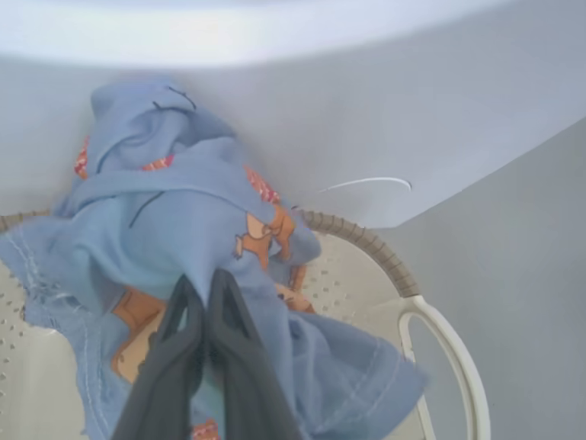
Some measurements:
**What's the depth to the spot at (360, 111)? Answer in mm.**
Roughly 224 millimetres.

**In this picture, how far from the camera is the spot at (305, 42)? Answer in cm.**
The spot at (305, 42) sits about 16.5 centimetres away.

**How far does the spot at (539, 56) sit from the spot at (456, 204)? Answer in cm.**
That's roughly 29.9 centimetres.

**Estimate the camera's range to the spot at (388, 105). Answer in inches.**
The depth is 8.9 inches.

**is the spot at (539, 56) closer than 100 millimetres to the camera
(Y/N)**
N

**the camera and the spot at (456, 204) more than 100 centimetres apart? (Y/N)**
N

